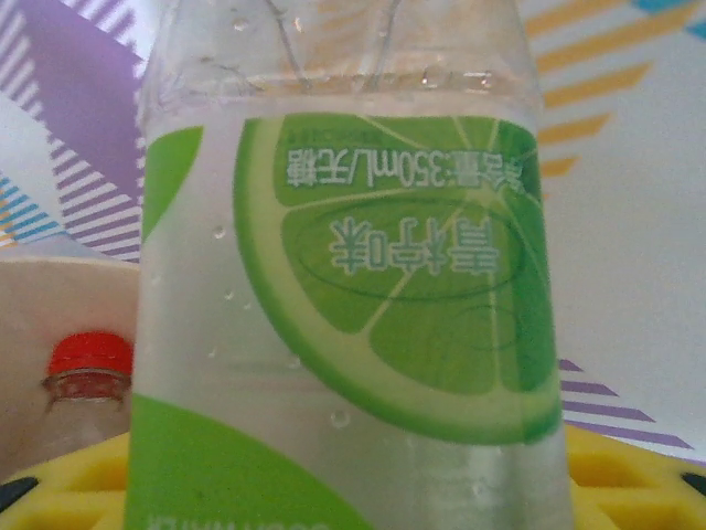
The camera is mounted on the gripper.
- To keep the bottle located at (346, 358) from colliding with the red cap located at (102, 350), which sideways direction in the image should it not be moved, left or right?
- left
- For a person facing the camera, which one is on their right, the red cap located at (102, 350) or the green lime label located at (391, 232)?
- the red cap
- Using top-left origin pixel coordinates, which of the green lime label located at (391, 232) or the red cap located at (102, 350) has the minimum vertical coordinate?
- the green lime label
